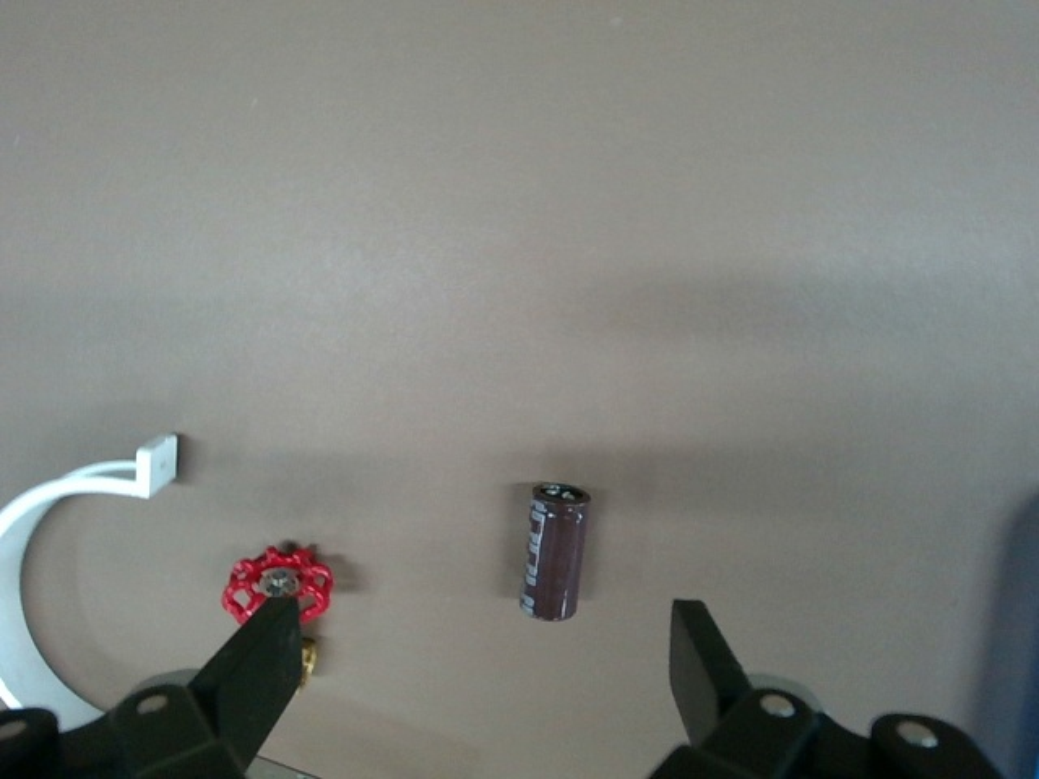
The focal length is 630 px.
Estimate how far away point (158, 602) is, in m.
0.35
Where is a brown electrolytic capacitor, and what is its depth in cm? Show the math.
Position in the image: (554, 550)
Endpoints: (545, 618), (562, 484)
Size in the image = √((562 − 545)² + (618 − 484)²) = 135 px
Actual size ≈ 6.5 cm
Distance = focal length × actual size ÷ size in the image = 630 × 6.5 ÷ 135 = 30.3 cm
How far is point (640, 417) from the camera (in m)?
0.32
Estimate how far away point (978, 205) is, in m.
0.29
